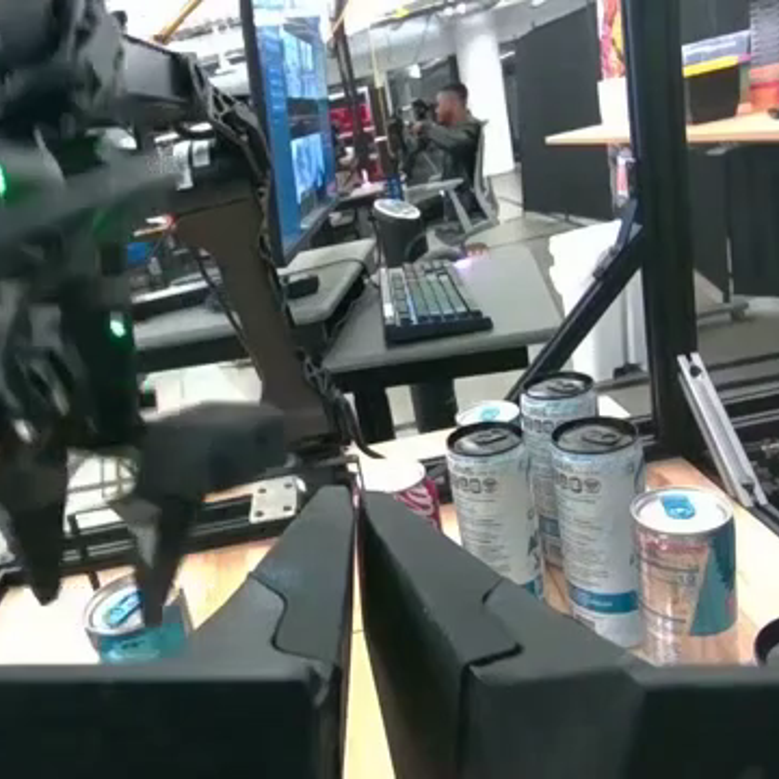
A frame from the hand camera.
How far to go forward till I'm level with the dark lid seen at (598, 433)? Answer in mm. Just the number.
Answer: 329
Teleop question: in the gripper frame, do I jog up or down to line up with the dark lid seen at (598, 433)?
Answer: down
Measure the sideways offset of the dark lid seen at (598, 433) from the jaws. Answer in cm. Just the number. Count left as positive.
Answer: -19.2
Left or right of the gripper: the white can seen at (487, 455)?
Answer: right
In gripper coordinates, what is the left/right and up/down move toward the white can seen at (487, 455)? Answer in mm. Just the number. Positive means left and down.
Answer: (-123, 144)
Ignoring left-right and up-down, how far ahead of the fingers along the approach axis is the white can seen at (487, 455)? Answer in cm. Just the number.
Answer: 33.6
